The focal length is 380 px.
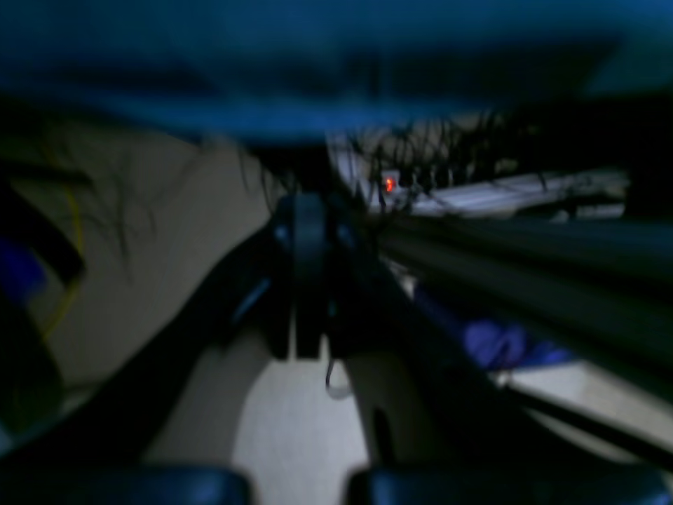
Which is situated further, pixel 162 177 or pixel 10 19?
pixel 162 177

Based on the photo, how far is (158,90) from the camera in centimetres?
15.2

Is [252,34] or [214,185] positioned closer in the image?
[252,34]

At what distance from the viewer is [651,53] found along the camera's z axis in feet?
0.603

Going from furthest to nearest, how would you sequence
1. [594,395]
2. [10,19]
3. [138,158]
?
1. [594,395]
2. [138,158]
3. [10,19]

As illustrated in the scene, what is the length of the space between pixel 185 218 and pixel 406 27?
0.788m

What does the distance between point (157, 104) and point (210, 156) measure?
0.728 meters

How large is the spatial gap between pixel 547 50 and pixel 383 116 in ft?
0.244

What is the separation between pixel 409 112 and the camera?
186mm

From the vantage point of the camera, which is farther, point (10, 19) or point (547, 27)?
point (547, 27)

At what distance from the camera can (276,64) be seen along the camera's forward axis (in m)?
0.156

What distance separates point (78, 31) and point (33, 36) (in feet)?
0.057

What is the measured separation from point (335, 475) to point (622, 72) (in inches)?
41.89

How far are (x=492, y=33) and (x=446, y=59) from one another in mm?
20

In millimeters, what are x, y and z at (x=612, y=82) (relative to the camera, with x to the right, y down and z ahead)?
(135, -84, 197)

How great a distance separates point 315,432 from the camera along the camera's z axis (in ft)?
3.207

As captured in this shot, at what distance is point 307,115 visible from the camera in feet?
0.567

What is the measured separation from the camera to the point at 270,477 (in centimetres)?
98.3

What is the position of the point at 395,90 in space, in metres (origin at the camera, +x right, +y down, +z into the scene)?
(0.026, -0.073, 0.174)

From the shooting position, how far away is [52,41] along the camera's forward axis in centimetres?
14.0

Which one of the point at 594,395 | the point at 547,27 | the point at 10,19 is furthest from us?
the point at 594,395

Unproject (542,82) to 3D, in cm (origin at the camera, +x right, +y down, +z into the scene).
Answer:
(9.7, -8.0, 18.7)

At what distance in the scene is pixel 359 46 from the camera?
0.514 ft
